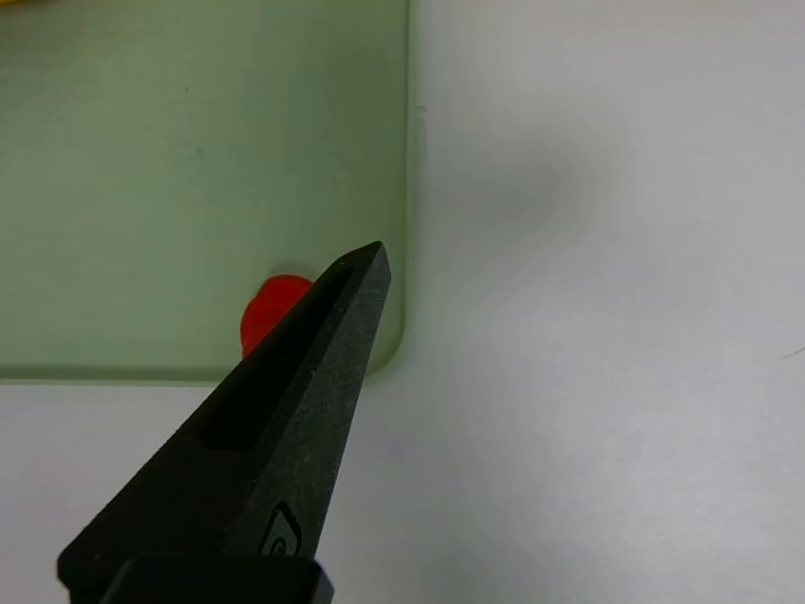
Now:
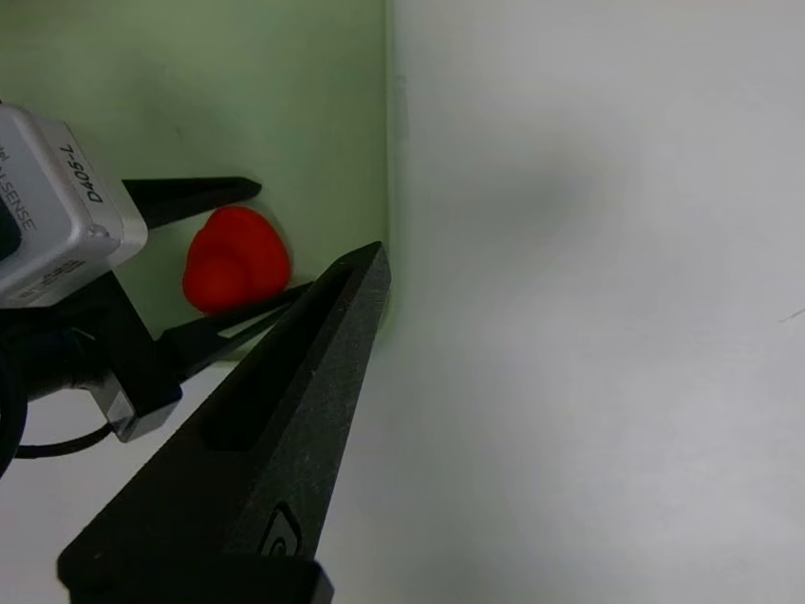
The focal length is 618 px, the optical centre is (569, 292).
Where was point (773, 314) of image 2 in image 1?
[781, 336]
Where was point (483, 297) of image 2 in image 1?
[500, 318]
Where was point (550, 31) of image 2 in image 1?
[566, 59]
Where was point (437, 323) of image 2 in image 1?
[454, 343]
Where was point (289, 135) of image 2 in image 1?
[310, 158]
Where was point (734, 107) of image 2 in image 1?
[744, 135]
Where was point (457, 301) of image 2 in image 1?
[474, 322]
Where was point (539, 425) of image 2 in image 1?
[553, 443]
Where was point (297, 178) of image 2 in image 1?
[318, 200]
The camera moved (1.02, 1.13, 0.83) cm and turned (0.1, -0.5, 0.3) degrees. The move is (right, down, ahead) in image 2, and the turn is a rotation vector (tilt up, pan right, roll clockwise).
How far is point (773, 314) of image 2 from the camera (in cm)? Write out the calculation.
Same point in image 1: (781, 336)
Lens distortion: small
With the camera's turn undone = (781, 336) rotated by (-0.1, 0.5, -0.3) degrees = (787, 336)
Shift in y = 336 - 314 = 22 px
Pixels from centre = 336 - 292 = 44 px
Depth = (focal length · move down - pixels from centre · move ahead) / shift = (618 · 1.13 - 44 · 0.83) / 22 = (698.34 - 36.52) / 22 = 661.82 / 22 = 30.1 cm
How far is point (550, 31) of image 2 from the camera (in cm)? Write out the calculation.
Same point in image 1: (566, 59)
Lens distortion: small
With the camera's turn undone = (566, 59) rotated by (-0.1, 0.5, -0.3) degrees = (570, 60)
Shift in y = 60 - 31 = 29 px
Pixels from centre = 60 - 292 = -232 px
Depth = (focal length · move down - pixels from centre · move ahead) / shift = (618 · 1.13 - (-232) · 0.83) / 29 = (698.34 - (-192.56)) / 29 = 890.9 / 29 = 30.7 cm
